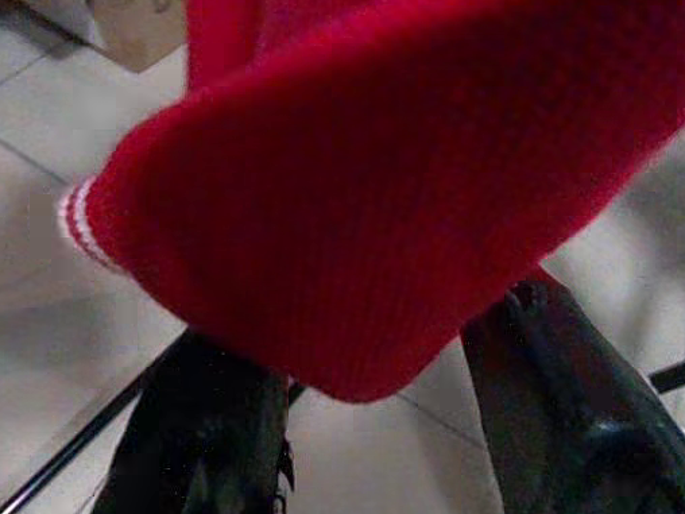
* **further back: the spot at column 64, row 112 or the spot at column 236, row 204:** The spot at column 64, row 112
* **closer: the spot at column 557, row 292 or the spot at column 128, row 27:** The spot at column 557, row 292
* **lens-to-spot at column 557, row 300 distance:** 7 centimeters
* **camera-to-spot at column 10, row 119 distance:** 84 centimeters
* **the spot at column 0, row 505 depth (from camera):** 60 centimeters
